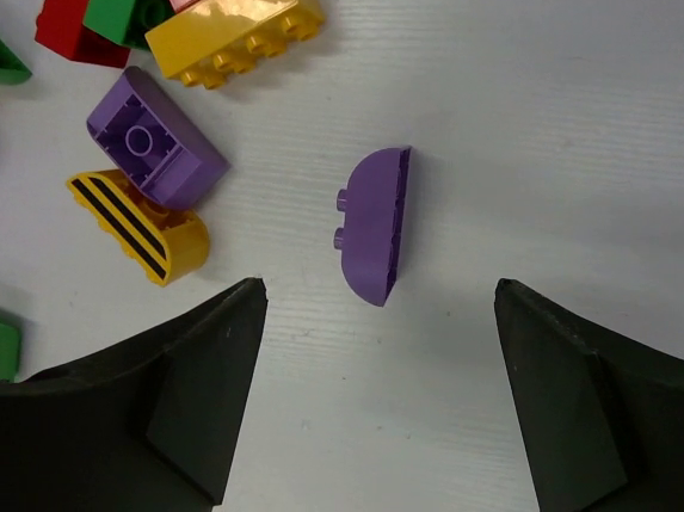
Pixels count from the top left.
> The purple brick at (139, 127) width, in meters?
about 0.037 meters
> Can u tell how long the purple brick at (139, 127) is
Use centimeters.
about 6.0 centimeters
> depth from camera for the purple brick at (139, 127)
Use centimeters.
about 20.2 centimeters
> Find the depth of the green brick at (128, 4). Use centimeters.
about 18.2 centimeters
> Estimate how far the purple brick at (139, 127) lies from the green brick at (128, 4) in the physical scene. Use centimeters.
about 4.9 centimeters
